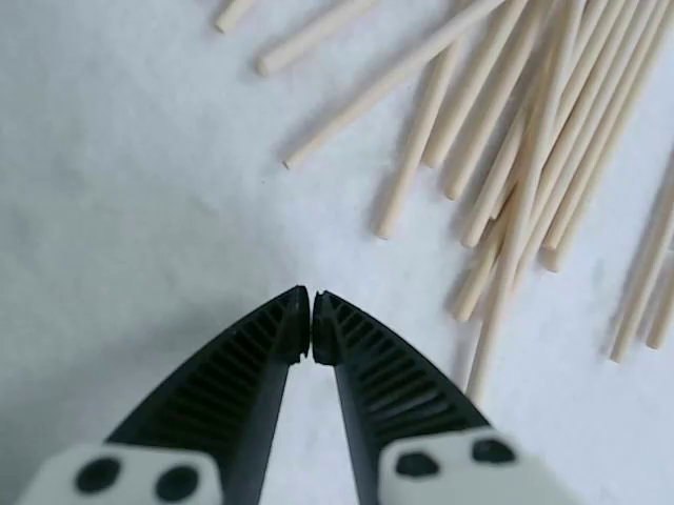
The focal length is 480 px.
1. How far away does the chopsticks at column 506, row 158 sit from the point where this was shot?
165 millimetres
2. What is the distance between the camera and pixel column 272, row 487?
148 millimetres
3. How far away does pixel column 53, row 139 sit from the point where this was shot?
127 millimetres
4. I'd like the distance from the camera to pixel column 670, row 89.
193 millimetres
